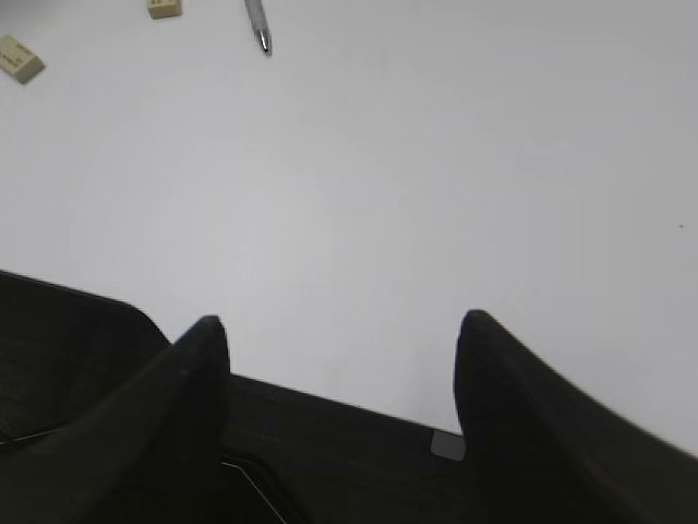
If the camera image were flipped horizontally, on which side of the pen at (255, 21) would the yellow eraser at (20, 62) appear, right or left?
Right
Measuring the yellow eraser at (20, 62)'s sideways offset from the gripper along the camera's left-to-right axis, is it positive or negative?
Negative
If the pen at (255, 21) is the target, is a rightward correction in the camera view the wrong move?
Yes
